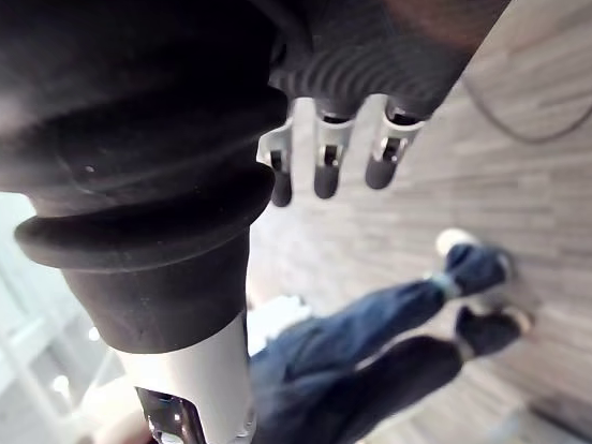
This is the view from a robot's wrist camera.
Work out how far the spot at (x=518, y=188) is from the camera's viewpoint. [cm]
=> 80.1
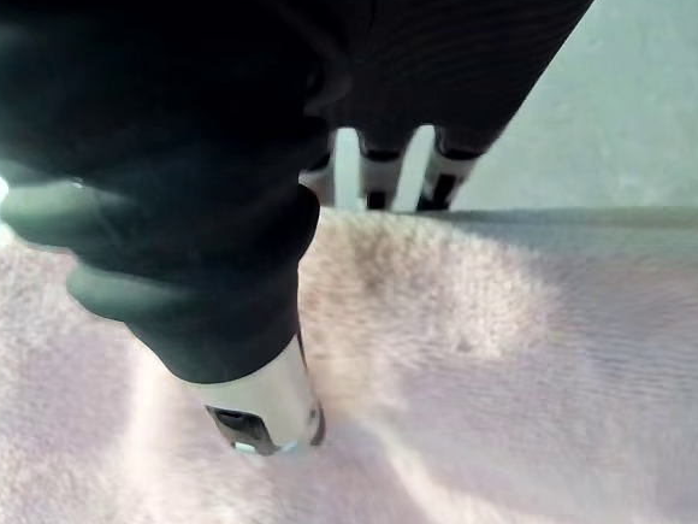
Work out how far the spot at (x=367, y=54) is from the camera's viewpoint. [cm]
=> 7.3
